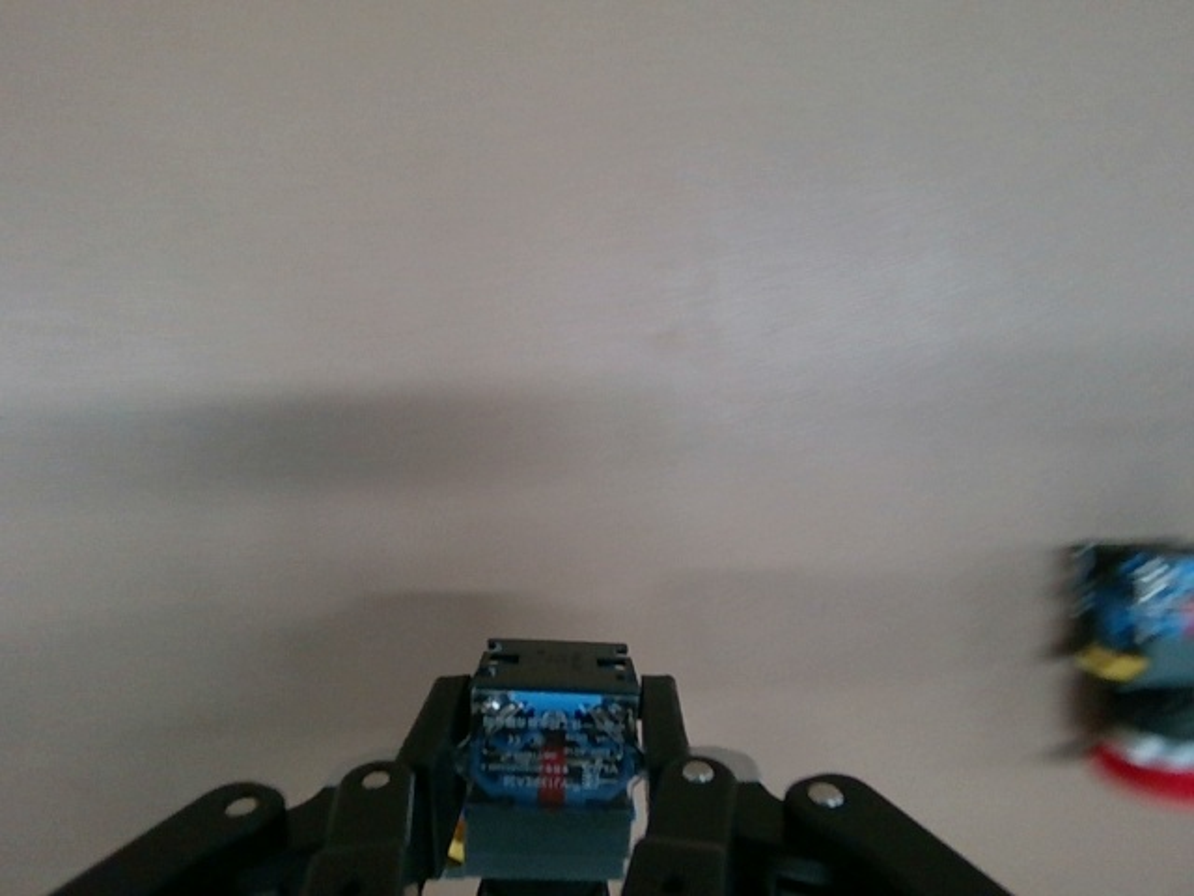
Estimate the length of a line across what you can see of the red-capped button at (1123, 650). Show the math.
Actual span ≈ 7.6 cm
Edges: (1123, 544), (1123, 783)
Span in pixels = 783 - 544 = 239 px
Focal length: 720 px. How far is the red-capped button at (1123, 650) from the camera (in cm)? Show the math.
Depth = focal length × actual span / span in pixels = 720 × 7.6 / 239 = 22.9 cm
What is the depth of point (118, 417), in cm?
22.0
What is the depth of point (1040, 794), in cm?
24.8
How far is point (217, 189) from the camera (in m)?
0.214
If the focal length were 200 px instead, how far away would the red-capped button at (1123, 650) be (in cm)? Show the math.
Depth = focal length × actual span / span in pixels = 200 × 7.6 / 239 = 6.4 cm
